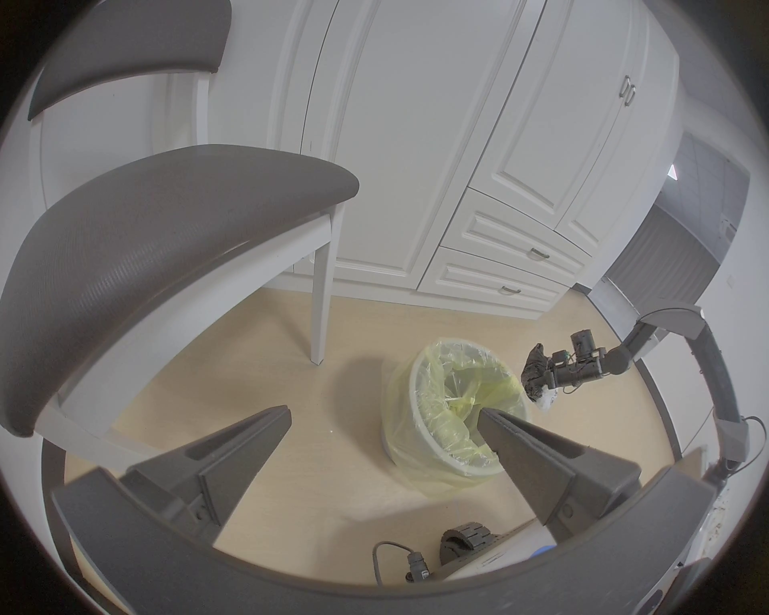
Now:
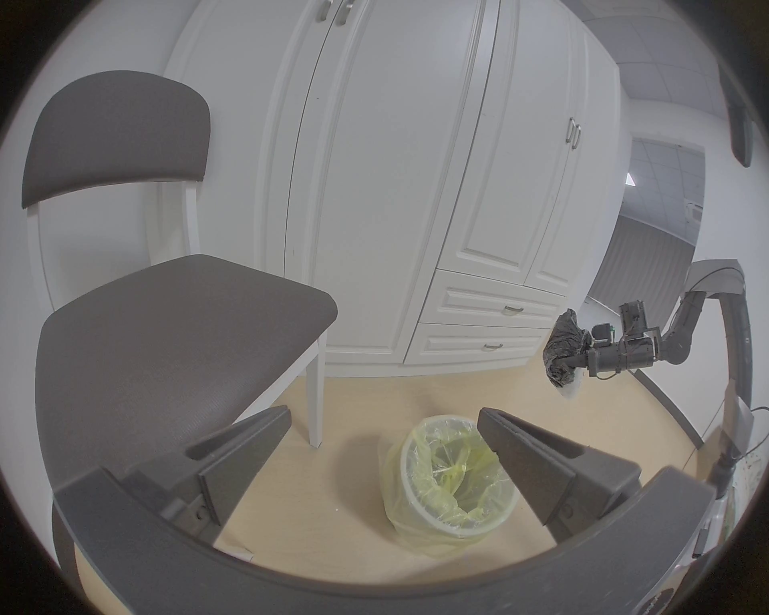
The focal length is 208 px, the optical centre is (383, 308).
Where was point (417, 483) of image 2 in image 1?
[426, 404]
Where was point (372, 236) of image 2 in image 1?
[402, 137]
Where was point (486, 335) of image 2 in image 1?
[506, 276]
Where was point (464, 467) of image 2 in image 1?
[472, 400]
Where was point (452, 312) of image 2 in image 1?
[477, 241]
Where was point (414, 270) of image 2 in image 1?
[443, 184]
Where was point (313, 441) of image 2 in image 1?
[314, 357]
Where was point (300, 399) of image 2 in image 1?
[303, 315]
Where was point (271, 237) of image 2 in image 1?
[288, 130]
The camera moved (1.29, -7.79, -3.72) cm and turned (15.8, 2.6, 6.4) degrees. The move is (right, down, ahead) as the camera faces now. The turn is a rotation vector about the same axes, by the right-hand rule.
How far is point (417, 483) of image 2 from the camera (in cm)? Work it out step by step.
Same point in image 1: (426, 404)
Lens distortion: too large to triangulate
Estimated depth ≈ 25.6 cm
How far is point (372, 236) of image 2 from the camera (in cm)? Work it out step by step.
Same point in image 1: (402, 137)
Lens distortion: too large to triangulate
Estimated depth ≈ 48.8 cm
